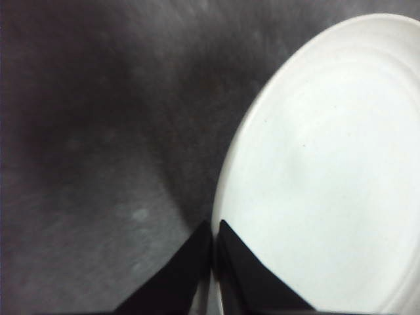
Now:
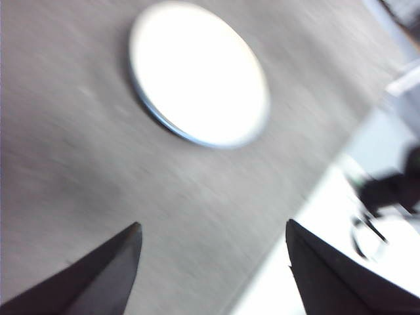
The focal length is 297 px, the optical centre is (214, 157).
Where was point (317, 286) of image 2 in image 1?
on the gripper
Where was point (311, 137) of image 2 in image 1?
out of view
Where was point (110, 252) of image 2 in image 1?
on the gripper
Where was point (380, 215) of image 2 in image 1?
out of view
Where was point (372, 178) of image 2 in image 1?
out of view
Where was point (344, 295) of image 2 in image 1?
on the gripper
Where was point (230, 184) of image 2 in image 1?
out of view
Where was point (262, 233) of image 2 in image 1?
out of view
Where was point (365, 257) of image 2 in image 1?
out of view
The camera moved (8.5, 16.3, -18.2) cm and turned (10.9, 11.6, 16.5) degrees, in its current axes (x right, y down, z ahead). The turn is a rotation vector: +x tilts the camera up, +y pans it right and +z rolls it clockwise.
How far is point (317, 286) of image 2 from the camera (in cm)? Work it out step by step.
Match in image 1: it moves with the camera, so can't triangulate
Depth ≈ 9.2 cm
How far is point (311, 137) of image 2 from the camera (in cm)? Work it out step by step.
Match in image 1: out of view, so can't triangulate
Depth ≈ 50.7 cm
